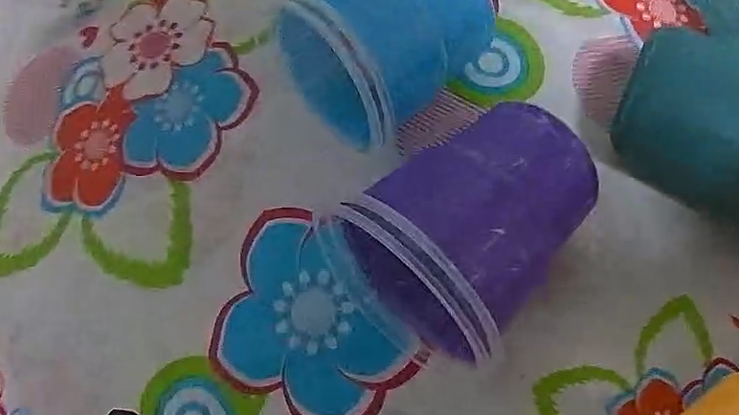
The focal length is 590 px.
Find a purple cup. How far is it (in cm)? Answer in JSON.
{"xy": [444, 248], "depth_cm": 16.0}
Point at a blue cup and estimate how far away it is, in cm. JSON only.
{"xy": [369, 49], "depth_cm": 19.5}
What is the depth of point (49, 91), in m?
0.29
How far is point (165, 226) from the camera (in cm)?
25.1
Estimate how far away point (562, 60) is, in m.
0.26
